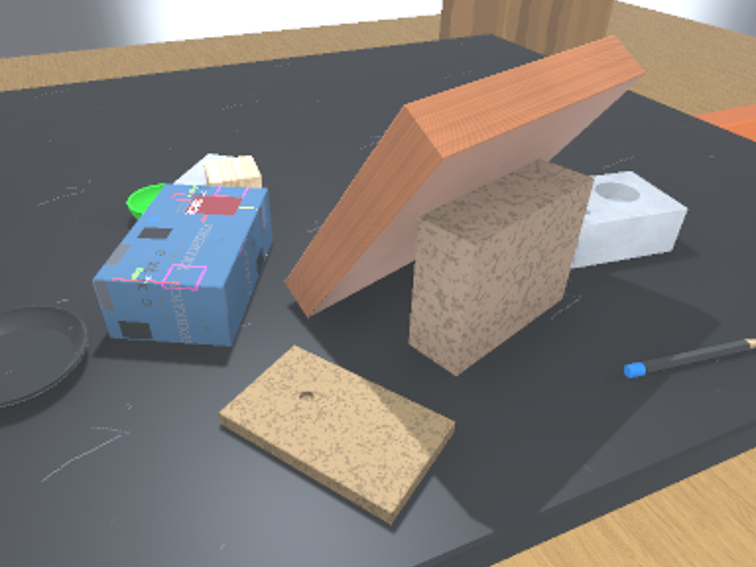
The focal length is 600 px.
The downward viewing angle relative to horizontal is 36°.
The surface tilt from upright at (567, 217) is 0°.
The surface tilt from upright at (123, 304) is 0°.
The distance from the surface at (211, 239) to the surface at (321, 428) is 6 inches.
